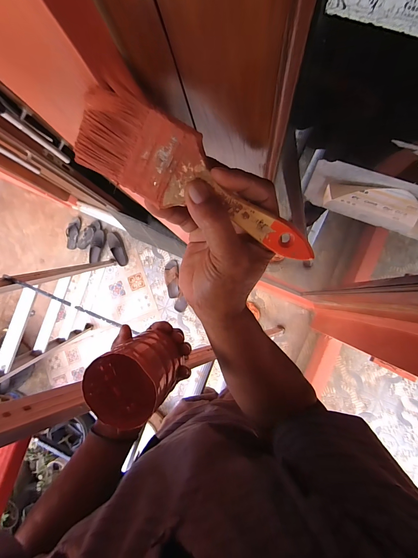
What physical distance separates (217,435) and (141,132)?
0.39 meters

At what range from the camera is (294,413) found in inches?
13.69

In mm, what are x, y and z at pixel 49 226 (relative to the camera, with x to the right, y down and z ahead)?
(-1232, -405, 2181)

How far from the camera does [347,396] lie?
1.77 meters

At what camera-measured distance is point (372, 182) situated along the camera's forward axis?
227mm

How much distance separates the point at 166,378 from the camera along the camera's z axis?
13.48 inches

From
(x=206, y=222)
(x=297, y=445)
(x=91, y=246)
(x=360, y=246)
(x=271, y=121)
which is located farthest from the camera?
(x=91, y=246)

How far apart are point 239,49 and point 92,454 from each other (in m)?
0.48

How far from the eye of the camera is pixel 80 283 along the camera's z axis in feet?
5.06

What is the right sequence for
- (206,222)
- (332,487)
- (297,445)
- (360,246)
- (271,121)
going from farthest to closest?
(360,246), (297,445), (332,487), (206,222), (271,121)

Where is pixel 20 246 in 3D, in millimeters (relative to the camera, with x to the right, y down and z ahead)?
(-1480, -259, 2216)

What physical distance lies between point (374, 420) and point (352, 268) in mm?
960

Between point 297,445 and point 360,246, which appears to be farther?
point 360,246

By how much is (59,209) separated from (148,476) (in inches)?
88.38

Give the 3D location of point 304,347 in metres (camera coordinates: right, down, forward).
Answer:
(0.641, 0.456, 1.891)

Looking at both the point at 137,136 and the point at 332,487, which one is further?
the point at 332,487

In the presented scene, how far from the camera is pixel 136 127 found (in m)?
0.20

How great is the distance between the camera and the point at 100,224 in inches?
83.13

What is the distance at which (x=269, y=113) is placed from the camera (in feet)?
0.59

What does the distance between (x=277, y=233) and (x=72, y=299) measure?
5.007ft

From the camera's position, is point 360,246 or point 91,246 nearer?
point 360,246

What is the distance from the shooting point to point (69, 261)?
214.8 centimetres

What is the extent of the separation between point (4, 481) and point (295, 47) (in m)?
0.52
